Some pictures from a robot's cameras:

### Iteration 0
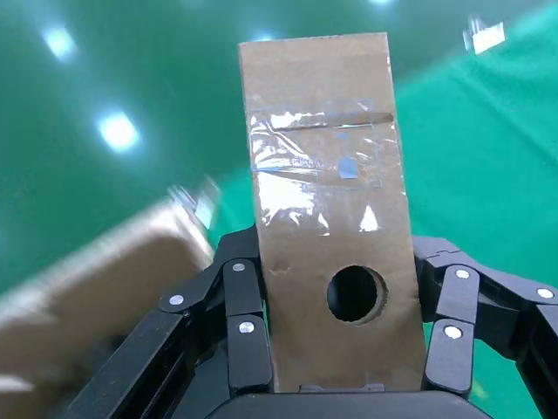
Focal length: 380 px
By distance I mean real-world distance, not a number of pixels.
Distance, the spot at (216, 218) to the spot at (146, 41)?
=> approx. 38.7 cm
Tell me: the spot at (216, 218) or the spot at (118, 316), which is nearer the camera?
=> the spot at (118, 316)
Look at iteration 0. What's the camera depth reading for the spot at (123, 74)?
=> approx. 70.3 cm

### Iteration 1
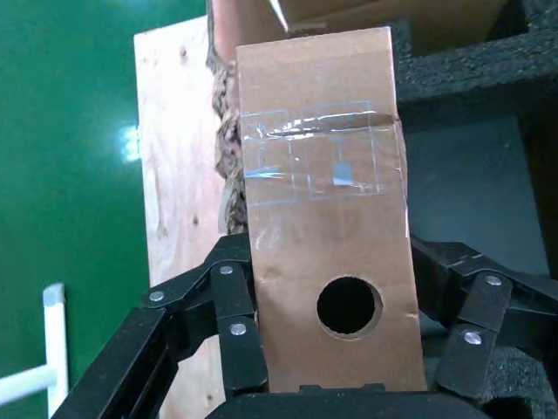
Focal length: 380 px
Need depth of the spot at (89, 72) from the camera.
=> approx. 49.7 cm
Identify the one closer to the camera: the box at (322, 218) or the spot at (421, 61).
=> the box at (322, 218)
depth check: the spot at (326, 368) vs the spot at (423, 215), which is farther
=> the spot at (423, 215)
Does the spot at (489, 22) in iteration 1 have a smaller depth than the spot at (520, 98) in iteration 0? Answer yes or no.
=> yes
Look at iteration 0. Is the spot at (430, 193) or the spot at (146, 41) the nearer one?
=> the spot at (430, 193)

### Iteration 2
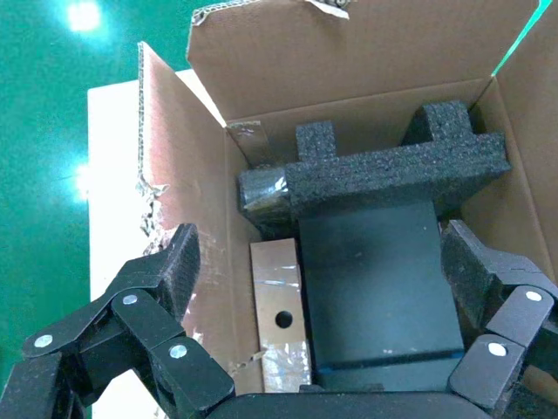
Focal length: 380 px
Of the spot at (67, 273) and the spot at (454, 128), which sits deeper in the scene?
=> the spot at (67, 273)

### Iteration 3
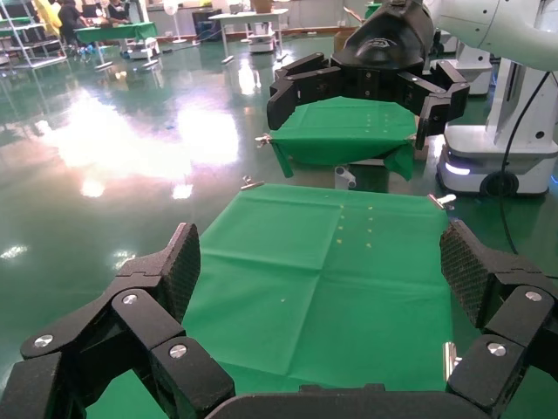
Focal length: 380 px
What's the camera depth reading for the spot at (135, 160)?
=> approx. 233.9 cm
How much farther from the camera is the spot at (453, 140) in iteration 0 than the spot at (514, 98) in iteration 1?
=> 28.9 cm
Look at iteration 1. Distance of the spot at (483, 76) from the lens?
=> approx. 30.1 cm
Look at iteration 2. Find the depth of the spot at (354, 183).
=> approx. 34.8 cm
